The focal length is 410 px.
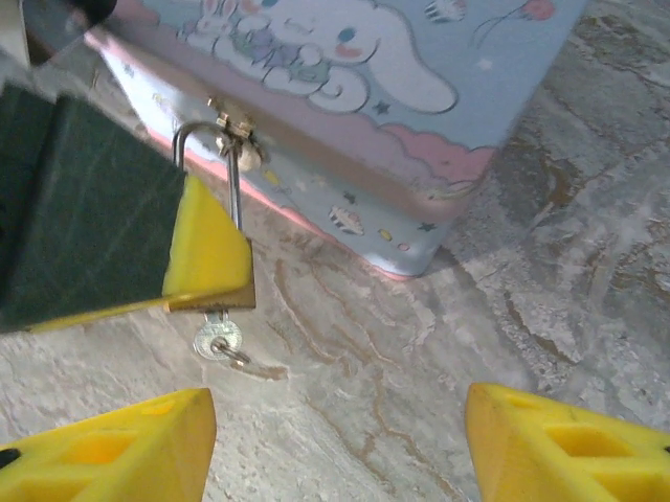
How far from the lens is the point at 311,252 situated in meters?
0.192

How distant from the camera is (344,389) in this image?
166 mm

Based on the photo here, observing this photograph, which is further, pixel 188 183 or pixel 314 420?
pixel 314 420

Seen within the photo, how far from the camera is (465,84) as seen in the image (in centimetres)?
13.1

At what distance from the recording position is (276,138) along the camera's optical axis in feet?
0.452

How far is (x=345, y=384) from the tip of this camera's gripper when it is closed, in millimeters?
76

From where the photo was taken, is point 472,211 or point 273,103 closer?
point 273,103

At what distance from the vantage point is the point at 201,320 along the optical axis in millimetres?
178

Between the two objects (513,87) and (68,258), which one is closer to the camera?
(68,258)

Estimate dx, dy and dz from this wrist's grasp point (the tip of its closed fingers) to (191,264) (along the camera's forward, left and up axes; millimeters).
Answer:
(17, 41, 32)

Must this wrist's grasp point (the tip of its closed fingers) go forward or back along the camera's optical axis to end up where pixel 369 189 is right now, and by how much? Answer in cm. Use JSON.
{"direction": "forward", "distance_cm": 3.6}

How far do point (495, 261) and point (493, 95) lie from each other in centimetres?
8.6

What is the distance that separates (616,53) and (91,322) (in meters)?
0.327

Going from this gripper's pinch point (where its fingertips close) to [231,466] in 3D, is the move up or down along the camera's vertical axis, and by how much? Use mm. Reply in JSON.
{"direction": "down", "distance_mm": 47}

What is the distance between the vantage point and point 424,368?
0.170 m

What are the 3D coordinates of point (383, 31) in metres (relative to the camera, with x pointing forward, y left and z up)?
(0.143, -0.016, 0.077)

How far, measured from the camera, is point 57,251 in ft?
0.283

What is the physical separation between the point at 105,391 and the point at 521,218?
0.666 ft

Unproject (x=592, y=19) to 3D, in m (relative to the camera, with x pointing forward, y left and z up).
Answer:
(0.264, -0.166, 0.151)

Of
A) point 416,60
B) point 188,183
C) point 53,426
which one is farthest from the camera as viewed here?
point 53,426

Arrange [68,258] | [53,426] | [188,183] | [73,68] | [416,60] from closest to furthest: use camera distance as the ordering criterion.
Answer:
[68,258]
[188,183]
[416,60]
[53,426]
[73,68]

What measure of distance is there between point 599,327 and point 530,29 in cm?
12.6

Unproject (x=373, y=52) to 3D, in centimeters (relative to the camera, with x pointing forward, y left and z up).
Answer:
(13.9, -1.2, 6.7)

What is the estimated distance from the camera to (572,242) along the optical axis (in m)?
0.195

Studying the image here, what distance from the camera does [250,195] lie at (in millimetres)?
205

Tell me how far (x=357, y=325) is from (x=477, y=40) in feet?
0.388

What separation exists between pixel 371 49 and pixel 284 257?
0.315 ft
